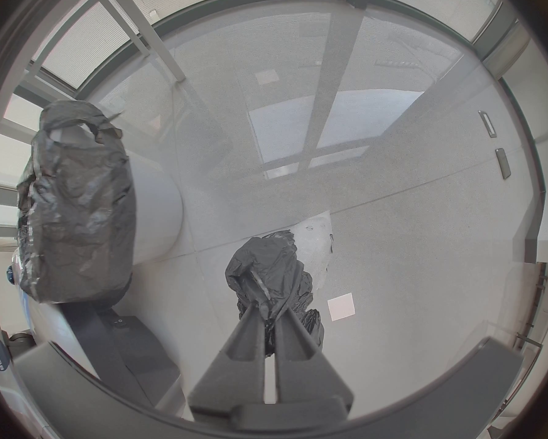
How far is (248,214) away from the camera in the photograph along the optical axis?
276 millimetres

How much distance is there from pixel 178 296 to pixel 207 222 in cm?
17.1

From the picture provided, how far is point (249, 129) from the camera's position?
10.94 inches

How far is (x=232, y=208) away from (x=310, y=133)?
0.197 meters

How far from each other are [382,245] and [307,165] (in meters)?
0.197

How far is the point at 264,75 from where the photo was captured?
27.5cm

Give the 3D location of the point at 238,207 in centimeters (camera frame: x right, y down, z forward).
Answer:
(-6.3, -2.0, 27.8)

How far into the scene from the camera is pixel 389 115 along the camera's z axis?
248 millimetres

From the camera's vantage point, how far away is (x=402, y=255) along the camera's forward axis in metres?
0.247

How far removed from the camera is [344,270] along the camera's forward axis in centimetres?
25.3

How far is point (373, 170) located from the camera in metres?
0.255

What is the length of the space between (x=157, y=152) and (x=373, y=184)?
1.496 ft

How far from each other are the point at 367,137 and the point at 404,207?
0.483 ft

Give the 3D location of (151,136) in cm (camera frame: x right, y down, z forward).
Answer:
(-29.5, -20.2, 29.3)

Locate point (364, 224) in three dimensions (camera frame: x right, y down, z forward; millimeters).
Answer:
(158, 10, 256)

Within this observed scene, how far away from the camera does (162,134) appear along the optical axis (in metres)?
0.292

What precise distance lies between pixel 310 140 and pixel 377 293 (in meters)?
0.305

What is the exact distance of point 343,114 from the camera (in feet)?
0.843
